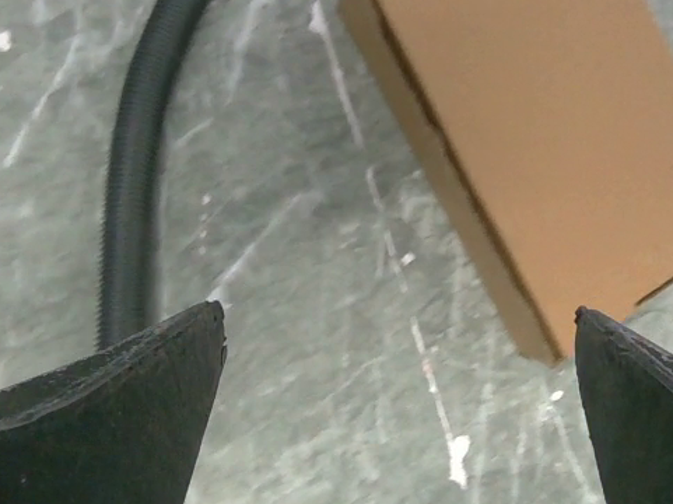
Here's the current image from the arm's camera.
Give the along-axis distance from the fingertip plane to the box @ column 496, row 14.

25.8 centimeters

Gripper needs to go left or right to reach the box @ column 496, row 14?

right

